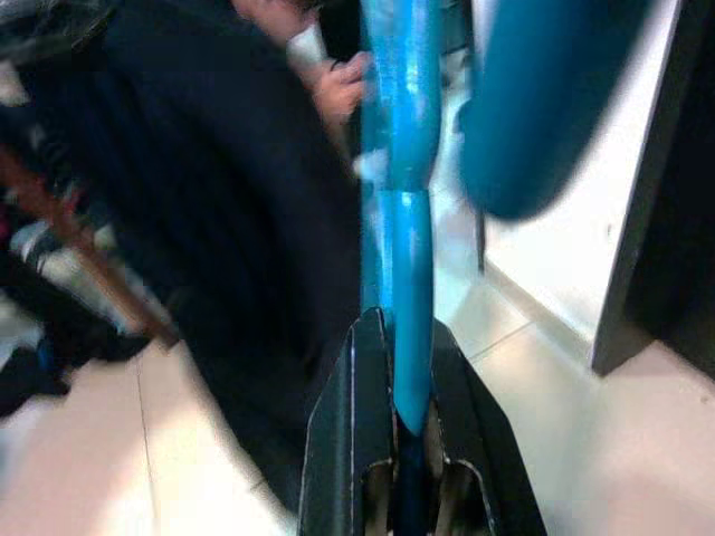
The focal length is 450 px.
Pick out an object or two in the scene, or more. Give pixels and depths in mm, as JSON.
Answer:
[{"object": "blue bar", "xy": [397, 290], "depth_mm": 68}]

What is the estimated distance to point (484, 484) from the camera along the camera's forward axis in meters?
0.062

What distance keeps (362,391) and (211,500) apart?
0.908m

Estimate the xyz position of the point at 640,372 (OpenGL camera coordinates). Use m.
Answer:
(0.551, -0.214, -0.861)

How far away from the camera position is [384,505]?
2.47 inches

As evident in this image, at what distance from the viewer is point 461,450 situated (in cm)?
6.5

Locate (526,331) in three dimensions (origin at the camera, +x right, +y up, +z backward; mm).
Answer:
(370, -150, -969)

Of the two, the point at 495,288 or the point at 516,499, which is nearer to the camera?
the point at 516,499

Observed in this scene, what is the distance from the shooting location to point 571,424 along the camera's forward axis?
32.28 inches

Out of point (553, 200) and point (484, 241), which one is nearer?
point (553, 200)

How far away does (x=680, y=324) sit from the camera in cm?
78.8

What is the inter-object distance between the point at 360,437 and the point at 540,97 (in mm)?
68

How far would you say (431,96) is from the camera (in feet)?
0.226

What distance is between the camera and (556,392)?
2.842ft

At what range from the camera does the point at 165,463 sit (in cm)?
90.1

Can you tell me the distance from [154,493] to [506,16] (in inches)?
39.67

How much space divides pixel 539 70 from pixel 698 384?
998 mm

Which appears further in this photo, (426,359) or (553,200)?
(553,200)
